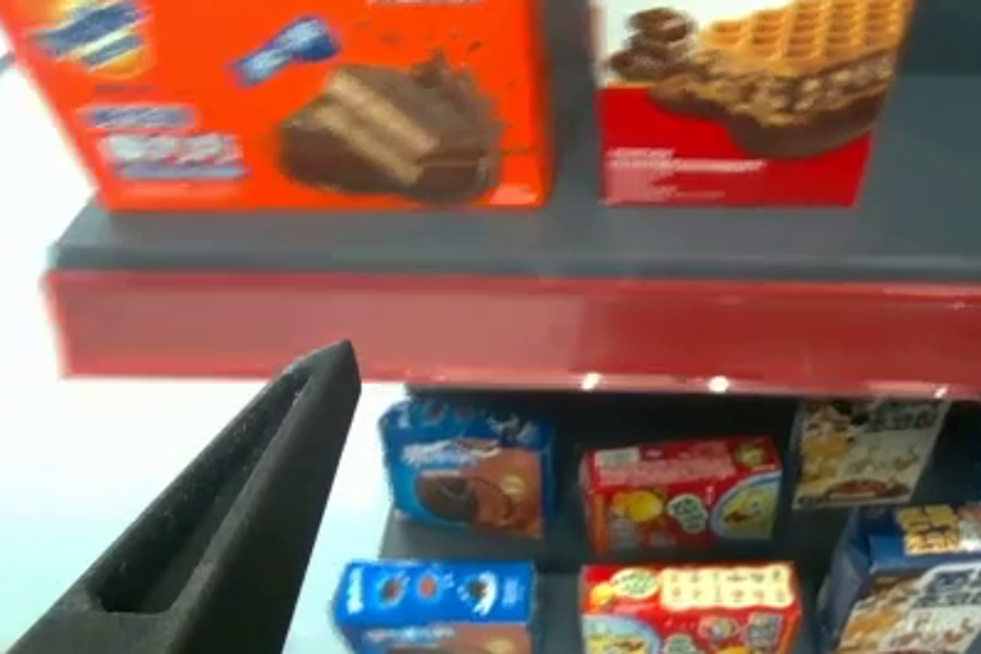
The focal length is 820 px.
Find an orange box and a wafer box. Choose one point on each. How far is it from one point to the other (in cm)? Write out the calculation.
Orange box: at (301, 82), depth ≈ 26.5 cm
Wafer box: at (756, 82), depth ≈ 26.4 cm
Difference across the image ≈ 14.7 cm
Depth difference = 26.5 - 26.4 = 0.1 cm
Straight-line distance = √(difference across the image² + depth difference²) = √(14.7² + 0.1²) = 14.7 cm
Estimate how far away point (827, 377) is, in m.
0.290
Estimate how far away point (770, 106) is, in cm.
27.1
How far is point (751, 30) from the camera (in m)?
0.252
